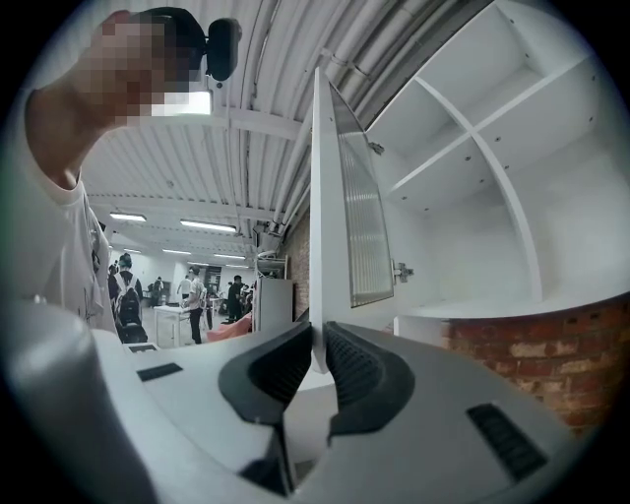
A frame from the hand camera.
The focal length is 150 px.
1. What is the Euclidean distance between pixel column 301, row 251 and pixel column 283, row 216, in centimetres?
84.9 centimetres
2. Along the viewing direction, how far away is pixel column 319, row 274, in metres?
0.119 metres
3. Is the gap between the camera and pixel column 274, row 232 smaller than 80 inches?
no
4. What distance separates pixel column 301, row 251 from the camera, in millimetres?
2293 millimetres
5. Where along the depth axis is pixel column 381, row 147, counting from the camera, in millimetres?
473 millimetres
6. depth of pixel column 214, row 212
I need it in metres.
2.622 metres
